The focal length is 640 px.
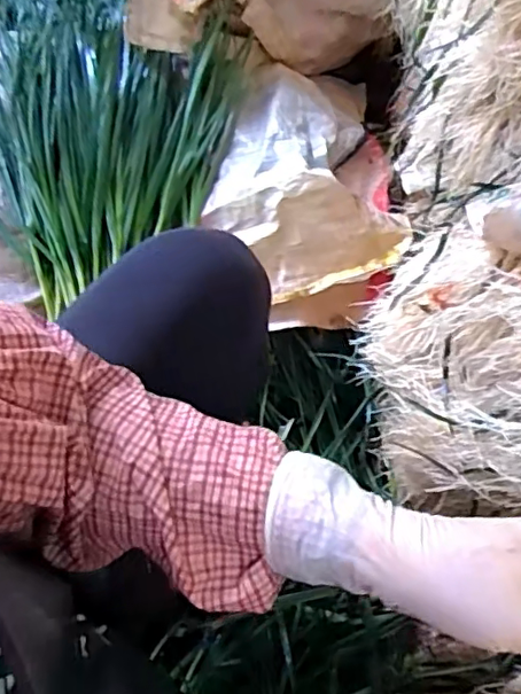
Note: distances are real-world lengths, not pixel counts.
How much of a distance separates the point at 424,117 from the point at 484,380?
0.363 meters

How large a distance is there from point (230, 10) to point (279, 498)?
2.771 feet

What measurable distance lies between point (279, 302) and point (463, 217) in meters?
0.230

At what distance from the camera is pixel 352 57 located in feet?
3.276

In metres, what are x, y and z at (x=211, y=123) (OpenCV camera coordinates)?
(-0.058, -0.276, 0.792)

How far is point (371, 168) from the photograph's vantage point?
88.9 cm

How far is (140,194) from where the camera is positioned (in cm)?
75.7

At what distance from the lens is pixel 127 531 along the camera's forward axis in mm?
357

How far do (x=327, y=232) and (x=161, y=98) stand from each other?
12.52 inches

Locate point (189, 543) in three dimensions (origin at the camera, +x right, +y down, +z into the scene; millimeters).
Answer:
(-36, 102, 340)

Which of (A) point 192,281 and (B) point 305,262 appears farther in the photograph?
(B) point 305,262

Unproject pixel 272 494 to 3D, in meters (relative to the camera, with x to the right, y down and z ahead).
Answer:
(0.007, 0.073, 0.321)

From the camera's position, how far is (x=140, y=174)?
76.7 centimetres

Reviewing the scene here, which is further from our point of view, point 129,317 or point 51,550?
point 129,317

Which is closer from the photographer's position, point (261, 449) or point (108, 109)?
point (261, 449)

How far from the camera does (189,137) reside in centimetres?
77.6

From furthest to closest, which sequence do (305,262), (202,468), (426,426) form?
(305,262), (426,426), (202,468)

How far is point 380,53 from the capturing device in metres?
0.987

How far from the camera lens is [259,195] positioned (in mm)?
734

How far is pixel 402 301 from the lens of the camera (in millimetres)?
610

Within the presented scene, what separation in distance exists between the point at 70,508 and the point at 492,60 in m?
0.504

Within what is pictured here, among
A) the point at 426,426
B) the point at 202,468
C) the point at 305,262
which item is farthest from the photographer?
the point at 305,262

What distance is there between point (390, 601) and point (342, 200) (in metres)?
0.516
